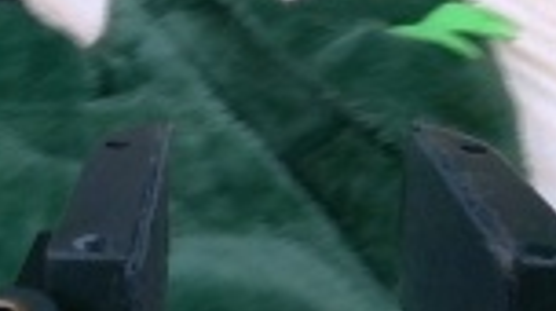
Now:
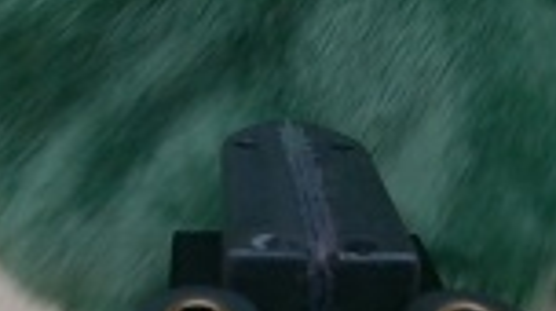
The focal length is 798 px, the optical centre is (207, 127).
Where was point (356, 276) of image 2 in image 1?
on the gripper
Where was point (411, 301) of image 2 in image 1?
on the gripper
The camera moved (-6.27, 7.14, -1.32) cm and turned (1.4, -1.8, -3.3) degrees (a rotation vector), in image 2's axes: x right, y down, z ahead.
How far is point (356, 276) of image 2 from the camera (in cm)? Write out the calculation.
In image 1: it moves with the camera, so can't triangulate
Estimated depth ≈ 7.3 cm
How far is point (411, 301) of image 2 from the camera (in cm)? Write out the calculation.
In image 1: it moves with the camera, so can't triangulate
Estimated depth ≈ 7.3 cm
